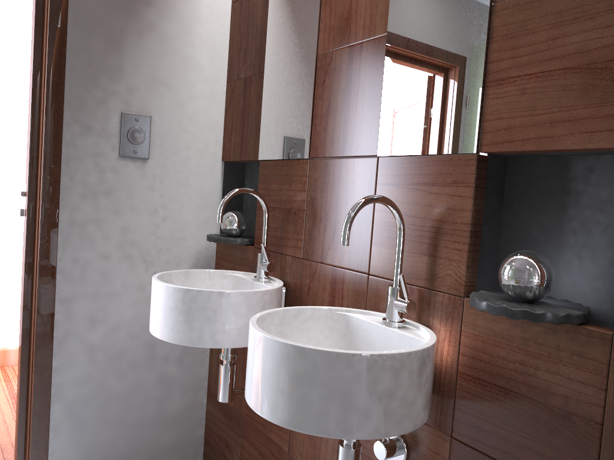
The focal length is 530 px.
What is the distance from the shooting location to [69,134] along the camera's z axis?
6.06 feet

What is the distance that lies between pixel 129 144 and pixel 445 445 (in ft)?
4.81

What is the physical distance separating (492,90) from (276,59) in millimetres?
920

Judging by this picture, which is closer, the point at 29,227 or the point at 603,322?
the point at 603,322

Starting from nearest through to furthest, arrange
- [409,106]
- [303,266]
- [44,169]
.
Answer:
[409,106], [303,266], [44,169]

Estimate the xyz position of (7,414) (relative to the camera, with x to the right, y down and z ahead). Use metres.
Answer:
(-1.44, 0.89, 2.55)

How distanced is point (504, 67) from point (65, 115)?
1442mm

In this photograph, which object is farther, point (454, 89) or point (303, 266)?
point (303, 266)

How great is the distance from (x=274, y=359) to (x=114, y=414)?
50.1 inches

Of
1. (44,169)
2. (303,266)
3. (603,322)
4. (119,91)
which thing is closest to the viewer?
(603,322)

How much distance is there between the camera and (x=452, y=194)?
3.97ft

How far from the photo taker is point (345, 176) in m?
1.53

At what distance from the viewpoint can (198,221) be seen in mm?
2153

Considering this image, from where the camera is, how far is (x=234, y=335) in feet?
5.01

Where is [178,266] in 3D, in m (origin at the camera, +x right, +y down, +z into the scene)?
(-0.51, 0.14, 2.12)

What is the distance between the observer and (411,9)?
52.0 inches

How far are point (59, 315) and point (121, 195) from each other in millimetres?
478

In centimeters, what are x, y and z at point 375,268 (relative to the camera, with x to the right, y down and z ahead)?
(18, 10, 141)

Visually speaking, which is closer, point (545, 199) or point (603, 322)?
point (603, 322)

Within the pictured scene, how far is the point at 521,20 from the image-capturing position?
1.08 m

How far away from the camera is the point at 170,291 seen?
60.4 inches

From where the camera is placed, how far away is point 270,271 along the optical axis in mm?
1755

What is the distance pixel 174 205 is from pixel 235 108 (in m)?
0.45
